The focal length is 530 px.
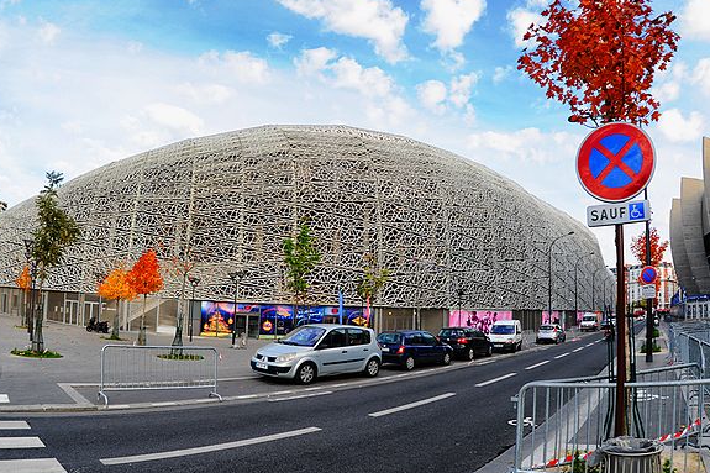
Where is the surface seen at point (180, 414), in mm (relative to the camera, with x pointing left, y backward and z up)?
(3400, -10143, -3467)

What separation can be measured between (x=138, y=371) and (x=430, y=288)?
39.6 m

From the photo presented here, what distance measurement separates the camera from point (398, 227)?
51.6 m

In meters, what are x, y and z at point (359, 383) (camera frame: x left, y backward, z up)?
(-0.14, -16.34, -4.56)

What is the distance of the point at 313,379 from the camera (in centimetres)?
1615

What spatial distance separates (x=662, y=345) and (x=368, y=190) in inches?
1090

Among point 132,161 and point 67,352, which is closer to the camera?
point 67,352

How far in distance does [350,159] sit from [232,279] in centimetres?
1880

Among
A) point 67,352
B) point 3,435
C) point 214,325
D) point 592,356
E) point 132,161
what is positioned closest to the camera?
point 3,435

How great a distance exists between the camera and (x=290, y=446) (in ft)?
25.6

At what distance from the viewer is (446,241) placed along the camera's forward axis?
5391cm

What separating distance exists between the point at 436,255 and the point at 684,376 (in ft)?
134

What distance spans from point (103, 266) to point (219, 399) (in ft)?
135

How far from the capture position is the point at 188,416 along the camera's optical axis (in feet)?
32.4

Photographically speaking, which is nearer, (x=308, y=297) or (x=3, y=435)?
(x=3, y=435)

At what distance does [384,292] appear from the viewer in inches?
1915

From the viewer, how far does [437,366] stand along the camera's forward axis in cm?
2396

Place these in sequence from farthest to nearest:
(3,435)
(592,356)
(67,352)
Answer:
(592,356), (67,352), (3,435)

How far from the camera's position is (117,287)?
111 feet

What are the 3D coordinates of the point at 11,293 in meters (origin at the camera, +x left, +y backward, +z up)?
(36.66, -55.02, -6.08)

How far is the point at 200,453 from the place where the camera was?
7.11m

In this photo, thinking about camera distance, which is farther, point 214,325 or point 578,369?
point 214,325

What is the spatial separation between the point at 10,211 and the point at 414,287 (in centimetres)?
5325
